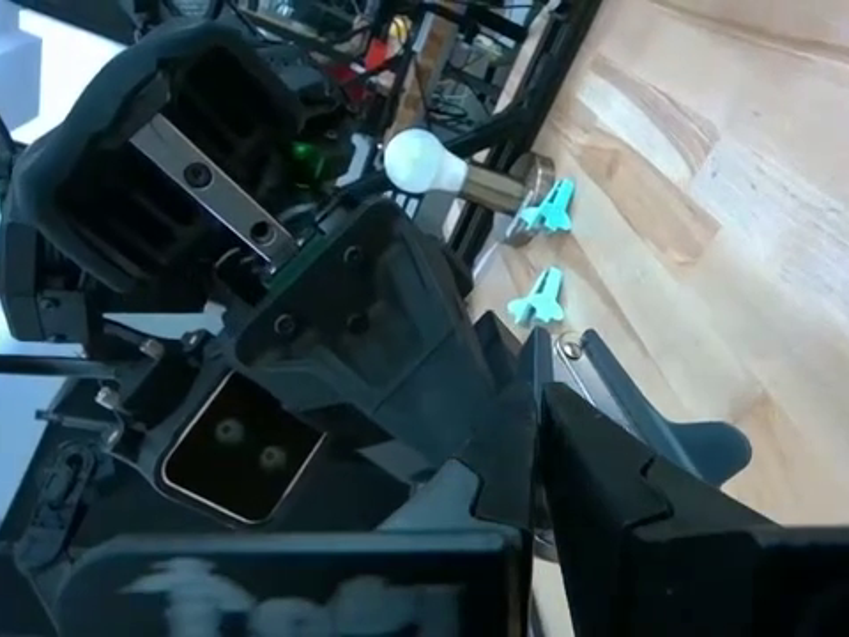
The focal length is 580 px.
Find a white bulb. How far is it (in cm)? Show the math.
Pixel: (423, 167)
Edge pixels: (384, 161), (464, 161)
Apparent size = 464 − 384 = 80 px
Physical size ≈ 7.5 cm
Depth = focal length × physical size ÷ apparent size = 580 × 7.5 ÷ 80 = 54.4 cm
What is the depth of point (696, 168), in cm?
36.4
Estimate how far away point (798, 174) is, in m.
0.289
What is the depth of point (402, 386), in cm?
14.1
